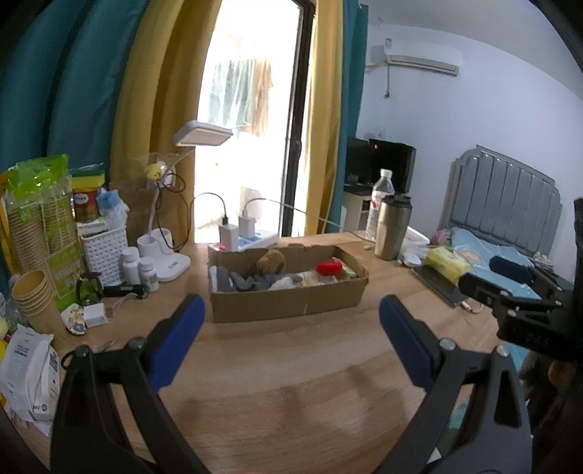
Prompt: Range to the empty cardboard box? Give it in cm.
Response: Empty cardboard box not visible

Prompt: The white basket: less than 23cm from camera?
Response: No

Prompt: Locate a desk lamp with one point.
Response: (171, 255)

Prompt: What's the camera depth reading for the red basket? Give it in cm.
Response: Not in frame

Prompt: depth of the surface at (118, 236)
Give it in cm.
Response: Roughly 32.7cm

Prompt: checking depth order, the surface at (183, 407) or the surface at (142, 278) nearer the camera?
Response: The surface at (183, 407)

